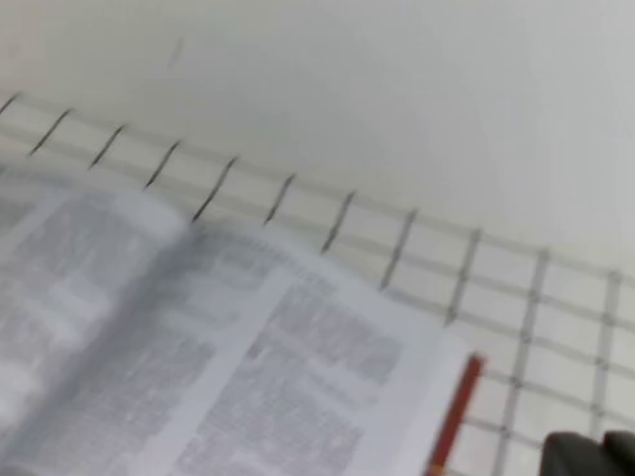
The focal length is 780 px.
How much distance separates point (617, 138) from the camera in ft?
1.633

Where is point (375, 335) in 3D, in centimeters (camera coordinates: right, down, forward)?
(3.6, 6.1, 49.0)

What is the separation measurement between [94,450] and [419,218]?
0.948ft

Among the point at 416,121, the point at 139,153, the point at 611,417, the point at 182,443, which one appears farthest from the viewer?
the point at 139,153

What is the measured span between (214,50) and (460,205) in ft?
0.680

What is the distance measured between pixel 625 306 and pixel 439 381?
15.5cm

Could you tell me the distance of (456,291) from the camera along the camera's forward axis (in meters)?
0.537

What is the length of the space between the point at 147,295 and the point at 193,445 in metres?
0.121

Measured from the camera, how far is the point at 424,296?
53.1 centimetres

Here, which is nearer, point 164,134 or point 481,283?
point 481,283

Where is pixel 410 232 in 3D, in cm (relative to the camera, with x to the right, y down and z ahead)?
(6.7, -0.4, 57.3)

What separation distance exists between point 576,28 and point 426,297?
188 millimetres

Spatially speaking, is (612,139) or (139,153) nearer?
(612,139)

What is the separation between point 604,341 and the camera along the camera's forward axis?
518mm

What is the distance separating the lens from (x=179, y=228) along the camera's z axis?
1.780ft

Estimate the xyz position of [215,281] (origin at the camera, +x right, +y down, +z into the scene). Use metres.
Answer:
(-0.064, 0.027, 0.491)

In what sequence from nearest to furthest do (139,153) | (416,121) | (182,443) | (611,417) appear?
(182,443), (611,417), (416,121), (139,153)

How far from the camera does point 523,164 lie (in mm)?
532

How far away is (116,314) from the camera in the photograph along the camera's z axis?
0.481 meters

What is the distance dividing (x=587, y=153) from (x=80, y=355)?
34.0cm

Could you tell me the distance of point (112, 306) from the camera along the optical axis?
1.590 feet

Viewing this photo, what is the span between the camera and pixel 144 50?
57.8 cm
